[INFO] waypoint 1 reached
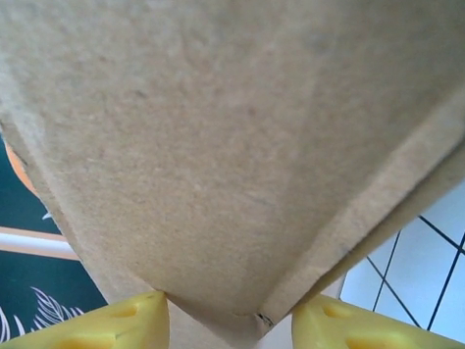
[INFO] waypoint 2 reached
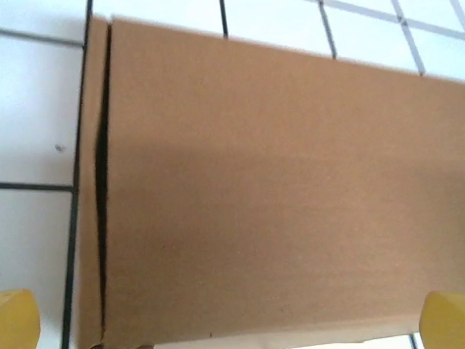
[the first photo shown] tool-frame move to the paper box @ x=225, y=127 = left: 1 mm, up: 54 mm, back: 19 mm
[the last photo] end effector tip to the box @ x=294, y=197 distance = 105 mm
